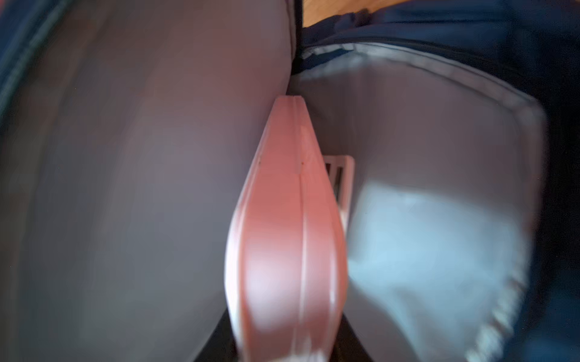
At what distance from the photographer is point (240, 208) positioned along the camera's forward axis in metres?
0.064

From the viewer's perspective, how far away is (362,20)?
0.222 metres

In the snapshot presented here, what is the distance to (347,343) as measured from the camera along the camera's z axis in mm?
60

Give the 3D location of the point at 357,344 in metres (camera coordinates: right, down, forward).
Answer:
(0.022, 0.047, 0.060)

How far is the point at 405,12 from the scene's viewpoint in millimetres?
177

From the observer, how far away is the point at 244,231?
0.192ft

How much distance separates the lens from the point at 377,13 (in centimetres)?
20.5

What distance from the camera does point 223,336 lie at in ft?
0.206

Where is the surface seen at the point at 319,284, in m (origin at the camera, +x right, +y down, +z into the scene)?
(0.010, 0.028, 0.055)

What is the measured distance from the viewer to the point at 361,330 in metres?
0.181

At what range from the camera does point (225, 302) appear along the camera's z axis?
0.147m
